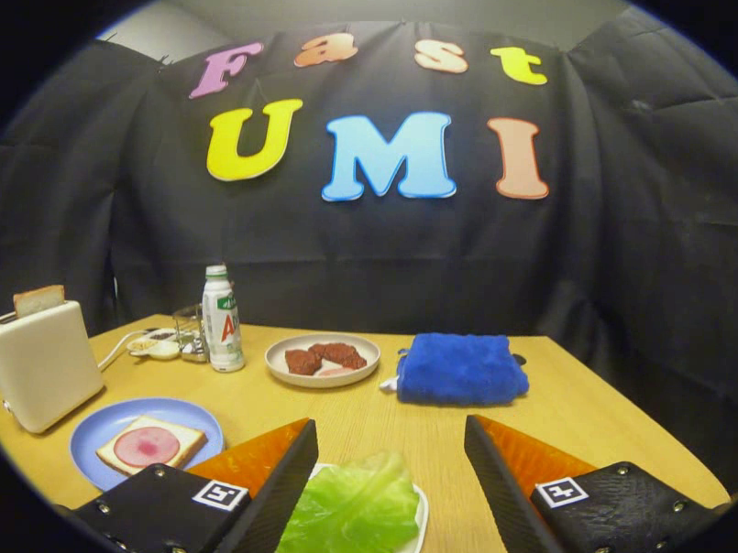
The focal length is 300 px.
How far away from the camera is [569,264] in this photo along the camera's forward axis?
1.959ft

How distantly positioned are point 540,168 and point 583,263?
27.7 cm

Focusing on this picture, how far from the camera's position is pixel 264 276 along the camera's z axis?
0.718m

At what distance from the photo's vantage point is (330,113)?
0.610 m

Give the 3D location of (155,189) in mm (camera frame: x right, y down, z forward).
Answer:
(-697, -345, 754)

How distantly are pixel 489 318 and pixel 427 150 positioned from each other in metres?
0.452

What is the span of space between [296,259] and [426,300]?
1.053 feet

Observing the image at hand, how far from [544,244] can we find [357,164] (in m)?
0.468

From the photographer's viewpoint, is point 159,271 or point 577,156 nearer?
point 577,156

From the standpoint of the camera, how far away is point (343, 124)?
0.616 metres

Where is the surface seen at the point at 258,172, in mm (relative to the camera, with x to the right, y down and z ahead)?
(-282, -306, 685)

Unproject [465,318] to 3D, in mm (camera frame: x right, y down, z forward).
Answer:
(215, 105, 641)

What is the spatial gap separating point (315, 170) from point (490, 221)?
416 mm

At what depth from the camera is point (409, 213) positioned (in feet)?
2.084

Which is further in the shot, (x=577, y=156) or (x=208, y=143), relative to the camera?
(x=208, y=143)

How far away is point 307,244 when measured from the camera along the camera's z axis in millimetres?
689

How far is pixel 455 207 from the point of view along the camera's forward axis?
0.616 meters

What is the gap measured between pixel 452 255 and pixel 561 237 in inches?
10.80

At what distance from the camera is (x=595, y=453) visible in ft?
0.608

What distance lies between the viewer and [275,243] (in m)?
0.704

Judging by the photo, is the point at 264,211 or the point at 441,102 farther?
the point at 264,211
